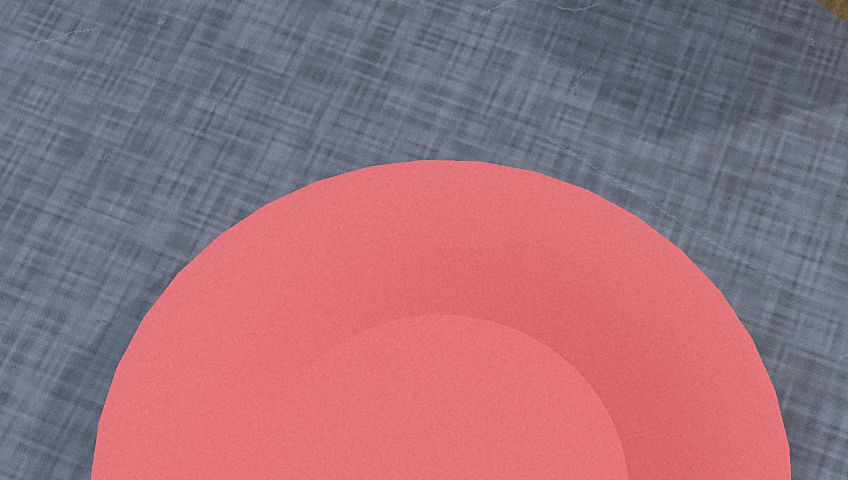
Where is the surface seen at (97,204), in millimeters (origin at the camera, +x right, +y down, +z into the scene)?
(-77, -8, 383)

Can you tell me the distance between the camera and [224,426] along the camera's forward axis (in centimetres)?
34.9

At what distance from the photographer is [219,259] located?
0.356 m

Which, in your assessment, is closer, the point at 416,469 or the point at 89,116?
the point at 416,469

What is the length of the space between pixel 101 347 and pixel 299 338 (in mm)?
46

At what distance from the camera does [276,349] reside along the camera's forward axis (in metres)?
0.357

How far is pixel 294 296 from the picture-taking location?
36.0cm

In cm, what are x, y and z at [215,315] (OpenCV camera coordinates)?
(-4.5, 1.6, 35.4)

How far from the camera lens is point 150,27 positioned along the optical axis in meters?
0.406

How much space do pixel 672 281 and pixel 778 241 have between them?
0.037 metres

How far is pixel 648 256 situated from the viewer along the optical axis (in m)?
0.356

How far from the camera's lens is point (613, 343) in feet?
1.167

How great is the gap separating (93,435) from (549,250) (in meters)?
0.108

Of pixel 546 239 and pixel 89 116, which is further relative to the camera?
pixel 89 116

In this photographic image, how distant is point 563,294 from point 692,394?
36 mm

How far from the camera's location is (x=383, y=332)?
363 mm

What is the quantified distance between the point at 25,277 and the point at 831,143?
0.192 m

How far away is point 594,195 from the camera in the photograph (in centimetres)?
36.2

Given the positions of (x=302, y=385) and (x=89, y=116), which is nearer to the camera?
(x=302, y=385)

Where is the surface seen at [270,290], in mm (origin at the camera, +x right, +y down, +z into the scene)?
(-34, 11, 359)

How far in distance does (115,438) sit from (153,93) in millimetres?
97
